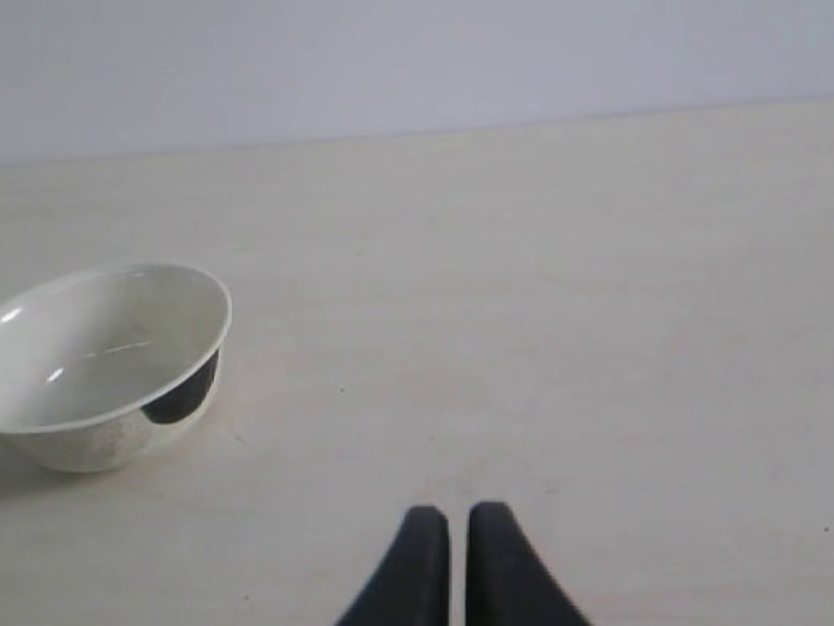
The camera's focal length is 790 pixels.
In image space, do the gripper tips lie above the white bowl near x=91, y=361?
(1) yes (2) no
(2)
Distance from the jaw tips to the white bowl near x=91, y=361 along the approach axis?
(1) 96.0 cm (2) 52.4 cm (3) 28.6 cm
(3)
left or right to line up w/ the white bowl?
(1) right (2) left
(2)
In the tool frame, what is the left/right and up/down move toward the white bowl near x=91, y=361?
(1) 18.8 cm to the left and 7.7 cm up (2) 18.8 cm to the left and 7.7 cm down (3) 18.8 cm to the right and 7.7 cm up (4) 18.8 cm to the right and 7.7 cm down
(2)
